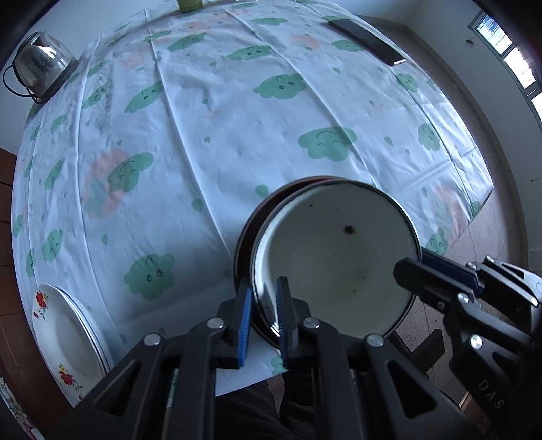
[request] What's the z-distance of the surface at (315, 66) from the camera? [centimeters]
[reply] approx. 21.8 cm
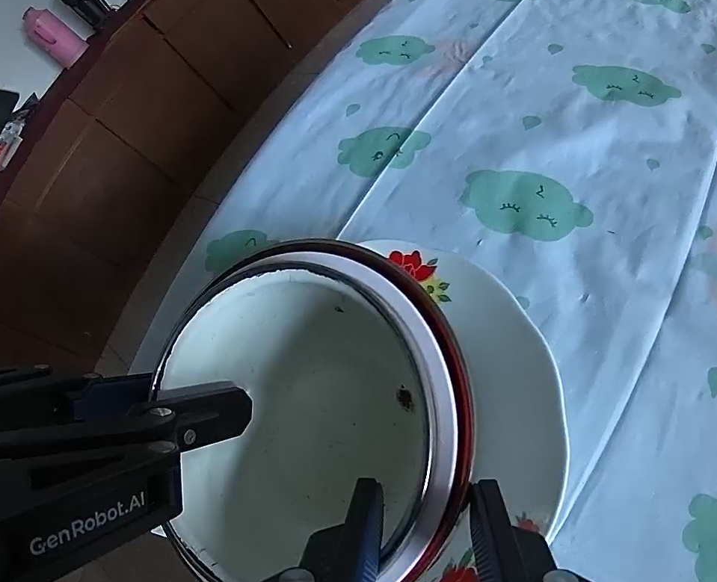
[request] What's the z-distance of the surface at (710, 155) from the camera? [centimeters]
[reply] approx. 19.6 cm
